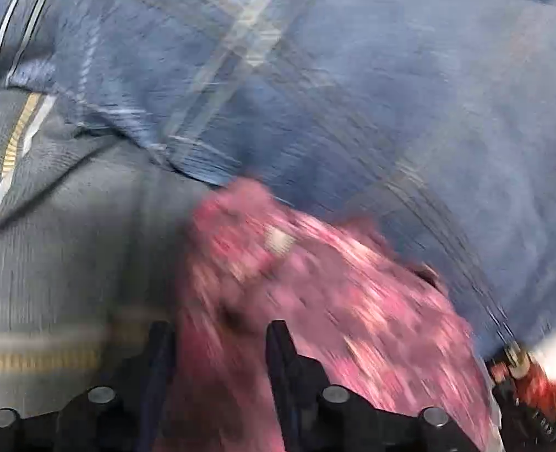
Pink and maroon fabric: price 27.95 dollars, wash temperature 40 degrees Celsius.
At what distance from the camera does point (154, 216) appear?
166 millimetres.

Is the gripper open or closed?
It is open.

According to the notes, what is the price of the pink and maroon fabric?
27.95 dollars

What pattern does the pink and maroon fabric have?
A blotchy, floral-looking print

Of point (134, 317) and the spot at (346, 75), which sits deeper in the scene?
The spot at (346, 75).

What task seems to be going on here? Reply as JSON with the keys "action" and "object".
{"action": "reaching to pick up or handle", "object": "cloth"}

